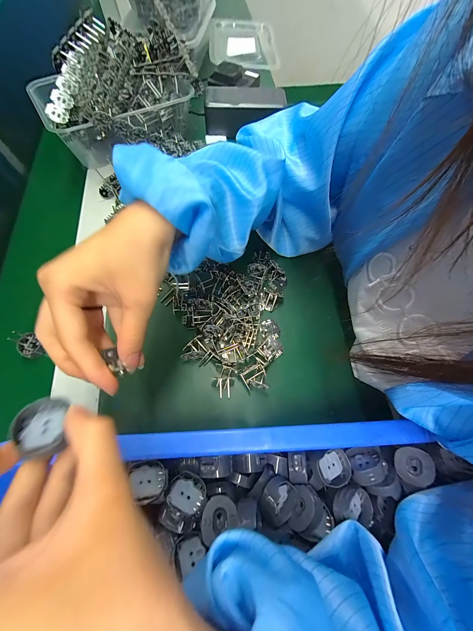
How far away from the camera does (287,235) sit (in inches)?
11.58

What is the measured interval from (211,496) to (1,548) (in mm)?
115

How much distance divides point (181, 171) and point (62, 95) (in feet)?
1.034

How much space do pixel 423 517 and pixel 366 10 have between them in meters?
2.305

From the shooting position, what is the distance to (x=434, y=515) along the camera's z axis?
0.527 ft

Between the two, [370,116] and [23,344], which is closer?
[370,116]

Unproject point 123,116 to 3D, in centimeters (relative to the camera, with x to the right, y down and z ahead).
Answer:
(-15.3, -27.0, 33.0)

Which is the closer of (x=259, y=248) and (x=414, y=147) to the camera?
(x=414, y=147)

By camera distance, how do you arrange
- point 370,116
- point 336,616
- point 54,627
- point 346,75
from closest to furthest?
point 54,627 < point 336,616 < point 370,116 < point 346,75

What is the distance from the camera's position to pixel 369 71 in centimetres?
17.9

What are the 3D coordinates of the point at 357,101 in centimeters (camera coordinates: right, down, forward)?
(9.4, -16.7, 19.0)

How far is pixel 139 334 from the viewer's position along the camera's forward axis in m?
0.167

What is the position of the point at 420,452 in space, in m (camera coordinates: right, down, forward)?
(0.136, 0.101, 0.180)

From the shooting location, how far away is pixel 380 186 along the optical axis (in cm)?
18.5

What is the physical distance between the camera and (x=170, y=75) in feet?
1.196

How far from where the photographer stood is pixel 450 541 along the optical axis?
0.473 ft

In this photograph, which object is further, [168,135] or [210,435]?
[168,135]

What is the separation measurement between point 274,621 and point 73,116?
0.491 m

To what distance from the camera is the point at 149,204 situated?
153mm

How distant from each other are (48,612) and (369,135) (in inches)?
11.85

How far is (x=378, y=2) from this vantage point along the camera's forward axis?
136.7 cm

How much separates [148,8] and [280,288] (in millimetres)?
552

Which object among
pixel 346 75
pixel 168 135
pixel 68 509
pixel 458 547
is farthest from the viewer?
pixel 346 75
